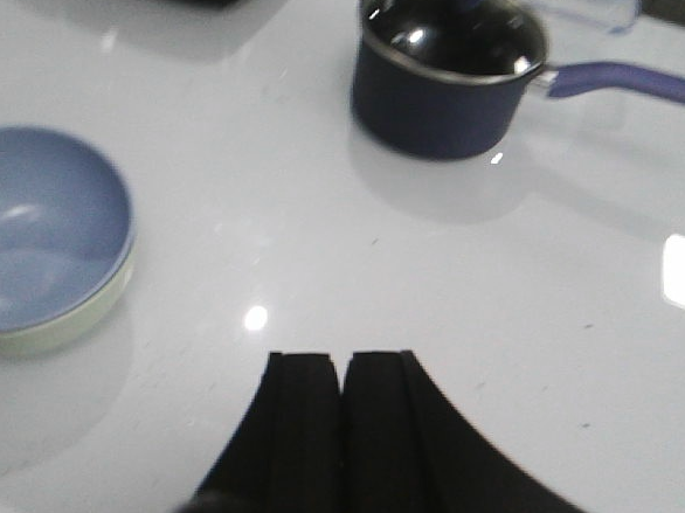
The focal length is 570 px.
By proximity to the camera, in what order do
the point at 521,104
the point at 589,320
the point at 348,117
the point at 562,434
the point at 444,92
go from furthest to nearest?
the point at 521,104
the point at 348,117
the point at 444,92
the point at 589,320
the point at 562,434

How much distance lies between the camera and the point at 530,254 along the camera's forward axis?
0.48 metres

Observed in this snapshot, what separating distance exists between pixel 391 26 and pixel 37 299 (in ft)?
1.20

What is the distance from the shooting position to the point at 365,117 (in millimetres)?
539

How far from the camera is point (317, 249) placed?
0.45m

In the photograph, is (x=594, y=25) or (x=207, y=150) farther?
(x=594, y=25)

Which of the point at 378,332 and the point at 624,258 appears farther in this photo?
the point at 624,258

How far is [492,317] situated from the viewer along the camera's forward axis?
1.408ft

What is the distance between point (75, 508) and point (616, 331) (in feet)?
1.24

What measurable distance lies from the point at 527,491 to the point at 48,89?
56.9 cm

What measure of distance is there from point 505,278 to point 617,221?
0.14 meters

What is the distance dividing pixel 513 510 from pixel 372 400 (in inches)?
1.26

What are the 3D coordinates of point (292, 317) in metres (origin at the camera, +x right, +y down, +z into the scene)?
(-0.035, 0.043, 0.405)

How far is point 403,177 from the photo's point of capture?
0.52 metres

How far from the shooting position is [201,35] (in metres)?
0.62

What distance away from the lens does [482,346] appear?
0.41 metres

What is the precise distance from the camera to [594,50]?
1.818 feet

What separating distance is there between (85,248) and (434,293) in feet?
0.82

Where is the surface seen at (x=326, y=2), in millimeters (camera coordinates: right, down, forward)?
(-19, -309, 696)

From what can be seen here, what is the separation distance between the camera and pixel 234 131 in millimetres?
526

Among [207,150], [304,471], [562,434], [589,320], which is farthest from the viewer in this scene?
[207,150]

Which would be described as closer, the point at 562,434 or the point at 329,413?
the point at 329,413

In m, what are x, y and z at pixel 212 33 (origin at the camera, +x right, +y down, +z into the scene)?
(-0.142, -0.244, 0.623)
